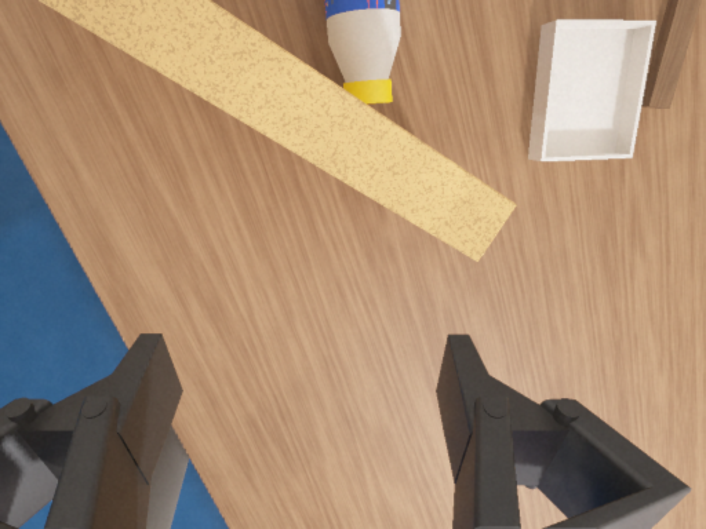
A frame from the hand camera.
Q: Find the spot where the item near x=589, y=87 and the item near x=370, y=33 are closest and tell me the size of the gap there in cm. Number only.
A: 11
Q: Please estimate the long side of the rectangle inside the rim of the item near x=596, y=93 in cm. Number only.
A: 8
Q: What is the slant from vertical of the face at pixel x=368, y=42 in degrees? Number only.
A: 69
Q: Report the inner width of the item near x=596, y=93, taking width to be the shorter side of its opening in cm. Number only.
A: 7
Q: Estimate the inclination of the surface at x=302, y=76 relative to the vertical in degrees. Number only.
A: 90
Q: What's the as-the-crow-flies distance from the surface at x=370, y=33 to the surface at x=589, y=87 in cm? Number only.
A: 18
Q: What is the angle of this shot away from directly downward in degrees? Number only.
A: 20
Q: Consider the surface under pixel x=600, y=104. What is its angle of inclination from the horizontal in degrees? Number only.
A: 0
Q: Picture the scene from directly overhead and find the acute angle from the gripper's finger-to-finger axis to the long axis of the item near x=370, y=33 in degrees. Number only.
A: 85
